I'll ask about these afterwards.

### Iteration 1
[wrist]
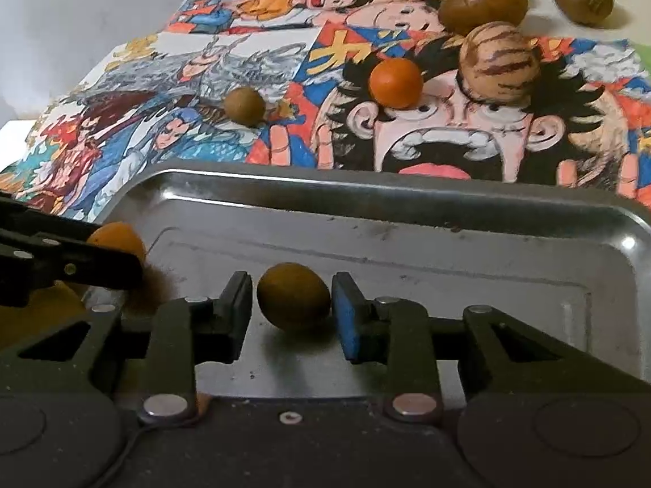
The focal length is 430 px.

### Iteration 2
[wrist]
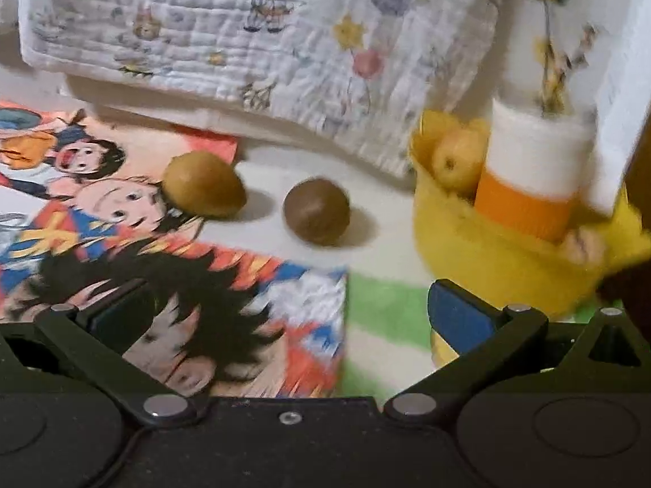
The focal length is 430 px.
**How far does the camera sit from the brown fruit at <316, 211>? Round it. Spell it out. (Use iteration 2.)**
thirty-four centimetres

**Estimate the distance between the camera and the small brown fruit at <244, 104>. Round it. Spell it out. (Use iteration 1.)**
twenty-seven centimetres

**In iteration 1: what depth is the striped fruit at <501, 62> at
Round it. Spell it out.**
twenty-one centimetres

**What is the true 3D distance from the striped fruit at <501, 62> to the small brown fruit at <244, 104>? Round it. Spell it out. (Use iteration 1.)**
sixteen centimetres

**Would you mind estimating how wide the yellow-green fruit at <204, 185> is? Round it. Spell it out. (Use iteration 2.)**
seven centimetres

